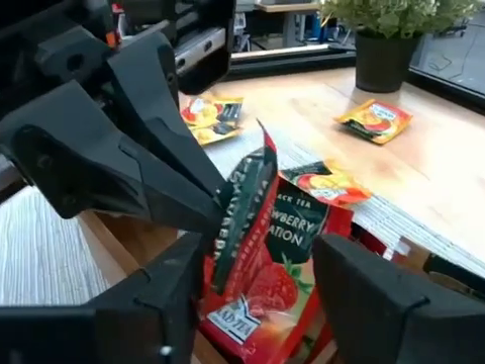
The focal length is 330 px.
Counting only the direction the gripper points, the orange-yellow sachet at pixel column 331, row 187 is ahead of the jaw tips by 16 centimeters.
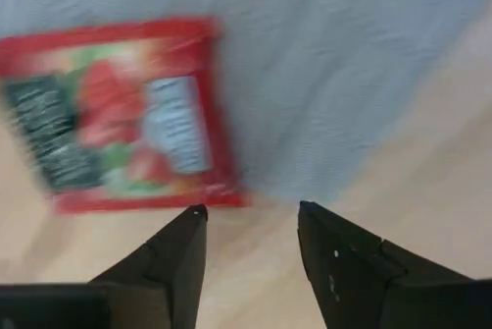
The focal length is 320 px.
Counting only the direction the gripper points, the red sachet at pixel column 116, row 114 is ahead of the jaw tips by 1 centimeter.
